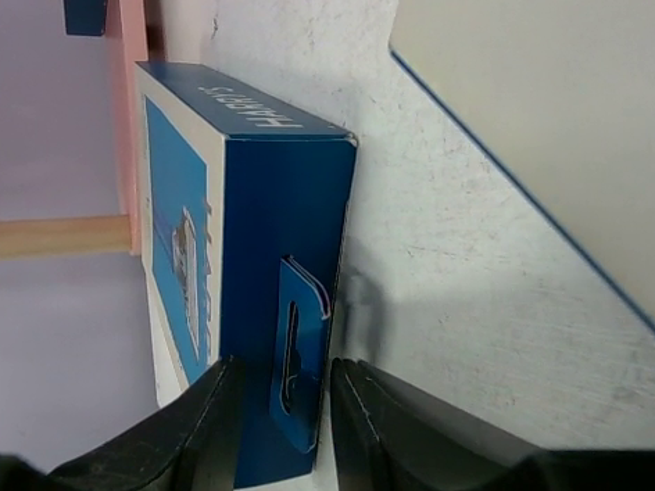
Question: If the next step is grabbing the pale wooden-looking rod @ (10, 239), which way, right or left in the camera image, should the gripper head?
(1) right (2) left
Answer: 2

Question: To make the blue cardboard razor pack @ (244, 175)'s bounding box enclose the pale wooden-looking rod @ (10, 239) as well, do you extend it on the right or left side?
(1) left (2) right
Answer: 1

